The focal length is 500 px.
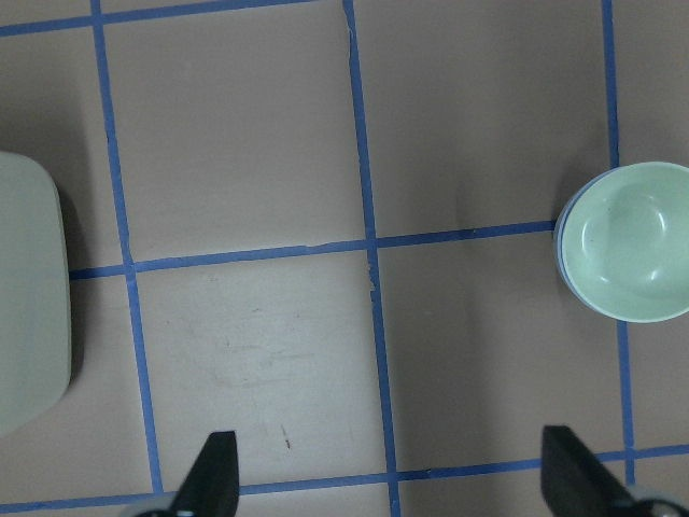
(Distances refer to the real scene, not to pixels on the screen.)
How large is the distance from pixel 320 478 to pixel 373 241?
0.25 meters

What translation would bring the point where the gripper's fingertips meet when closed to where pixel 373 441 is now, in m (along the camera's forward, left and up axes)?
(0.343, -0.013, -0.125)

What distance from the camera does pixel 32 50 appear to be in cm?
47.5

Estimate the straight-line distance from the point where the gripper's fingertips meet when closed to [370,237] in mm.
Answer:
336

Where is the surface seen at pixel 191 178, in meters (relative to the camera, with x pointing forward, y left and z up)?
(0.484, 0.151, 0.080)

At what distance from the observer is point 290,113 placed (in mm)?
477

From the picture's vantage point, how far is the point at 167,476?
0.51 meters

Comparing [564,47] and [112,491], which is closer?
[564,47]

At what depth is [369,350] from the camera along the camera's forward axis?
0.50 m

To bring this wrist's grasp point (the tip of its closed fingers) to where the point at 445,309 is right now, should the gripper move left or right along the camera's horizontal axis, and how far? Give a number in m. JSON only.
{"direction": "right", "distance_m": 0.084}

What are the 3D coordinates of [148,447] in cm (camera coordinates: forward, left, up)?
(50.7, 20.3, -19.0)

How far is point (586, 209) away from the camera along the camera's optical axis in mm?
455

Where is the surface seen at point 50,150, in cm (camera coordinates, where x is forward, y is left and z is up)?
(48.4, 28.9, 10.7)

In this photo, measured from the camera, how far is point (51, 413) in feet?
1.66

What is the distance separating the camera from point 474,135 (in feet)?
1.56

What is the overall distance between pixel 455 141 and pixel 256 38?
213 millimetres

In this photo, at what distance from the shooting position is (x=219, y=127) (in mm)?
479

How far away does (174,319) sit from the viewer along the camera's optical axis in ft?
1.63

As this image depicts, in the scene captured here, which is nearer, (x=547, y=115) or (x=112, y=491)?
(x=547, y=115)

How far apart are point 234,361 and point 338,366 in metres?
0.10

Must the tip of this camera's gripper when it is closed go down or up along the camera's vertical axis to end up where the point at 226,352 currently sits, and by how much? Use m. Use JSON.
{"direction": "down", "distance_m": 0.035}

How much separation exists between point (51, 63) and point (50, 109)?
0.04 meters

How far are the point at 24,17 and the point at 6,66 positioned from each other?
0.160ft

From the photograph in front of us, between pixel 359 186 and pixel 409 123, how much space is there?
0.252ft
